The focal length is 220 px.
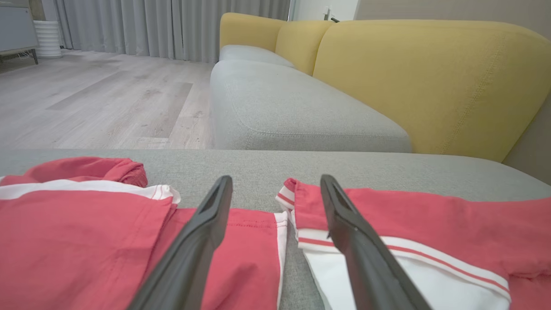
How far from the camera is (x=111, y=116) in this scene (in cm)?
122.3

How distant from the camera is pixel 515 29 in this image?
1.760ft

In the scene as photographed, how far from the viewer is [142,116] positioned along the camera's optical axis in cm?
127.7

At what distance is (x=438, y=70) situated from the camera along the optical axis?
65.6 cm

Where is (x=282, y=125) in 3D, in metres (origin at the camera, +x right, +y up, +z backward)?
(0.018, 0.074, -0.556)

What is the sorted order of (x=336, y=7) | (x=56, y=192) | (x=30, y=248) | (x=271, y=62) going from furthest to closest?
(x=336, y=7) → (x=271, y=62) → (x=56, y=192) → (x=30, y=248)

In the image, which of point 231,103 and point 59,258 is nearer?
point 59,258

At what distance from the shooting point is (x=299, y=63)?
173.4cm

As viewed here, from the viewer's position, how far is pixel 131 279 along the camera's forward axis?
116mm

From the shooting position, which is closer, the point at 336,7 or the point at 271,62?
the point at 271,62

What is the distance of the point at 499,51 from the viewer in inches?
21.08

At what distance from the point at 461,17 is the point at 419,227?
3.759 ft

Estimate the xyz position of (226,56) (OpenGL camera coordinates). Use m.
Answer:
(-0.385, 0.770, -1.751)

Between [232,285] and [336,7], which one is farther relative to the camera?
[336,7]

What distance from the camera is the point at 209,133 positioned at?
1208mm

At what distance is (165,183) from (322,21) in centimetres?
171.9

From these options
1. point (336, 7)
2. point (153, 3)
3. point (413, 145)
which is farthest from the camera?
point (153, 3)

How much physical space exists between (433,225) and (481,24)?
28.90 inches

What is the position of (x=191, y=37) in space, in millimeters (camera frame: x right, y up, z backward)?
(-1127, 1574, -3009)

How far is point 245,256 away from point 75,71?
2.602 meters

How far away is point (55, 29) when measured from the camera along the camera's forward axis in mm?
2118

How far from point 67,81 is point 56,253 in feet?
7.132

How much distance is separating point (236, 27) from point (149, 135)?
6.102 feet
